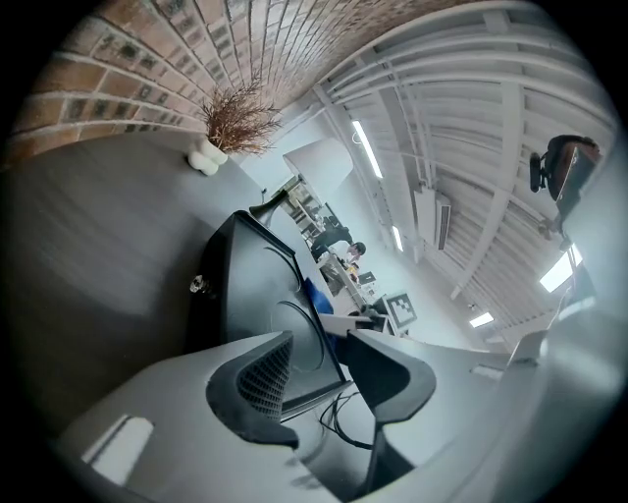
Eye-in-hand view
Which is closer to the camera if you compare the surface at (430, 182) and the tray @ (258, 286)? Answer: the tray @ (258, 286)
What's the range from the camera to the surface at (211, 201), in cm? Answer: about 30 centimetres
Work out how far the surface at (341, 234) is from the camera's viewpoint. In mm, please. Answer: about 2452 millimetres
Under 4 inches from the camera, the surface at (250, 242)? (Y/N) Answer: N
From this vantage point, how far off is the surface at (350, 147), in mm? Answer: about 2781 millimetres
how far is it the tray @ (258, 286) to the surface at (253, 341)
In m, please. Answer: about 0.08 metres
